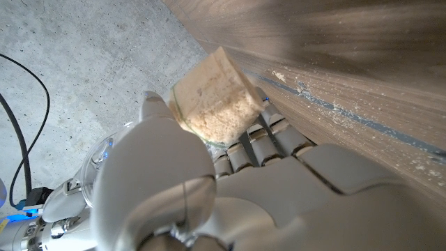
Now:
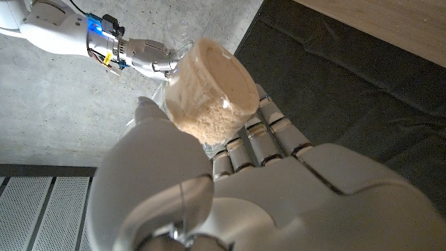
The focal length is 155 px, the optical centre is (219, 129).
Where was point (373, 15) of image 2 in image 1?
[324, 140]
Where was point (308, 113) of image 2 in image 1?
hidden
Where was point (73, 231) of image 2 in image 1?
out of view
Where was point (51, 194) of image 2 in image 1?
out of view
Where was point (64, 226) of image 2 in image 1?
out of view
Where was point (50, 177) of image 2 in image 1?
out of view
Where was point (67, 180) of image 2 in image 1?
out of view
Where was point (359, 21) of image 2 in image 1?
[315, 139]
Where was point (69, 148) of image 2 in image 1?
out of view
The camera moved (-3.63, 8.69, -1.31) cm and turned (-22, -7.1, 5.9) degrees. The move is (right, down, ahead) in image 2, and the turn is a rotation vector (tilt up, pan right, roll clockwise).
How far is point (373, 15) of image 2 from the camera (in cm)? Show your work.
Match in image 1: (324, 140)
Lens distortion: small, but non-square pixels can throw off triangulation
Estimated depth ≈ 34.3 cm
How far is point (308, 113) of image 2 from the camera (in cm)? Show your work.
Match in image 1: hidden, so can't triangulate
Estimated depth ≈ 51.1 cm
